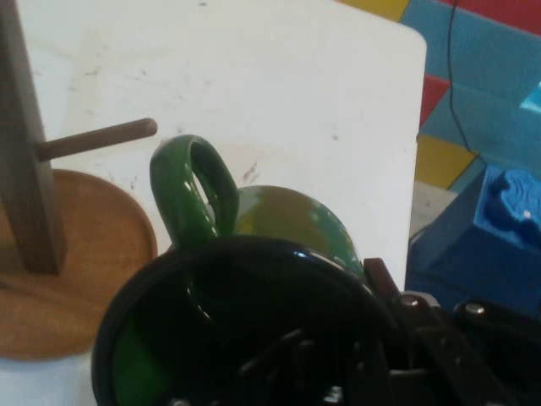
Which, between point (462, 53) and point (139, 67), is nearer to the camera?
point (139, 67)

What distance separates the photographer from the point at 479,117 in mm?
1047

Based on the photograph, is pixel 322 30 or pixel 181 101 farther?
pixel 322 30

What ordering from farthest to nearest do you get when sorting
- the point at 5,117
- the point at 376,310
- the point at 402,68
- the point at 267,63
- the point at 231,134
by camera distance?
the point at 402,68
the point at 267,63
the point at 231,134
the point at 5,117
the point at 376,310

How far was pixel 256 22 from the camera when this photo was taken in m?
0.58

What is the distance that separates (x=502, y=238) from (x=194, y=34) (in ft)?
1.89

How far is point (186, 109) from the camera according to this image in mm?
486

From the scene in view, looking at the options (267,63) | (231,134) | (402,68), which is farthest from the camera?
(402,68)

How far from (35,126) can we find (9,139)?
0.01 metres

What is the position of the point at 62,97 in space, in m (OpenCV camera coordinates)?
(-0.186, -0.094, 0.460)

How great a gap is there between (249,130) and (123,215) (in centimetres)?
15.7

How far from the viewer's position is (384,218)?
0.47 m

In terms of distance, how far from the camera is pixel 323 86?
0.55 metres

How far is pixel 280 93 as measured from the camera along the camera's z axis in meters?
0.53

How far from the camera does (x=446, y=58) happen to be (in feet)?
3.12

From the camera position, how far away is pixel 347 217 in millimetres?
461

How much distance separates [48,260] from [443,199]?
3.618 ft

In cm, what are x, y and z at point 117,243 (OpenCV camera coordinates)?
(-11.4, 3.0, 37.9)

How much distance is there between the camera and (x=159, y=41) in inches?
20.76

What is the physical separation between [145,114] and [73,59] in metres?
0.09

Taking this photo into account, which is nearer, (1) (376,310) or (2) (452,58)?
(1) (376,310)

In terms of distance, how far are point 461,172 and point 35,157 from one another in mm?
1096

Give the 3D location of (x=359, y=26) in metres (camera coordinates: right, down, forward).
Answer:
(0.107, -0.213, 0.622)
